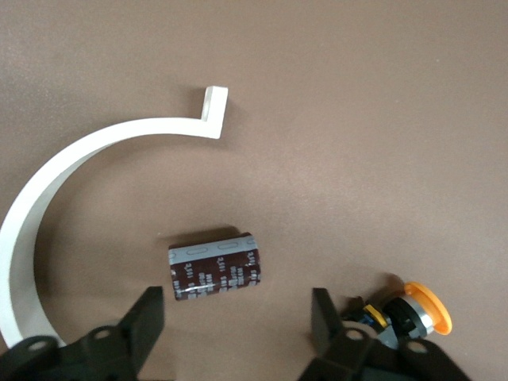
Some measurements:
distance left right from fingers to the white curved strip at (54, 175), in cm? 8 cm left
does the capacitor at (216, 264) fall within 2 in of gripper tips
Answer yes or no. yes
